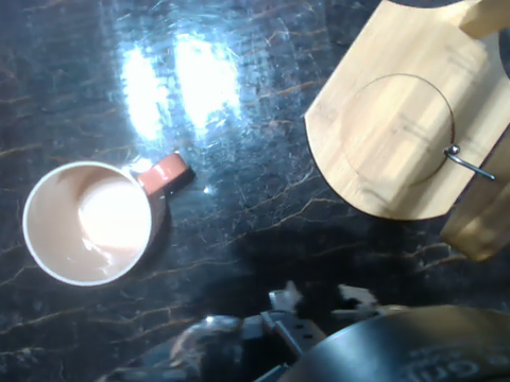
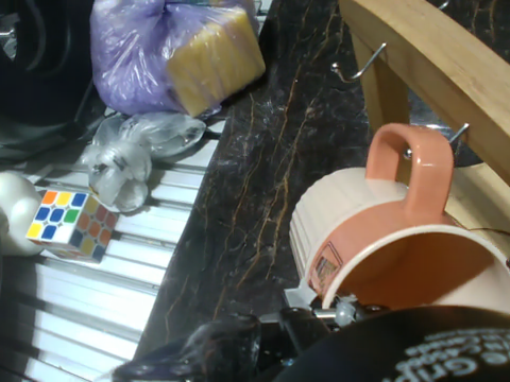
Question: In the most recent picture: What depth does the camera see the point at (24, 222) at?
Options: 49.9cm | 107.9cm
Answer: 49.9cm

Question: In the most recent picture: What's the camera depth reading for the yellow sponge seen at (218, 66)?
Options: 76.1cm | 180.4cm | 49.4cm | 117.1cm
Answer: 49.4cm

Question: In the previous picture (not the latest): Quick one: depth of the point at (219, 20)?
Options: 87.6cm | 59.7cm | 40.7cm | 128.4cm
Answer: 40.7cm

